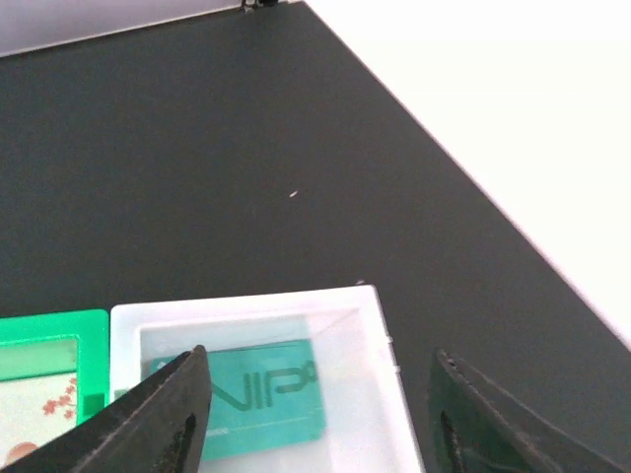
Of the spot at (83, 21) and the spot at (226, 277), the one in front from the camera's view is the spot at (226, 277).
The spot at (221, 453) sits 8.0 inches from the camera.
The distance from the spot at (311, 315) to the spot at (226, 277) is 3.6 inches.
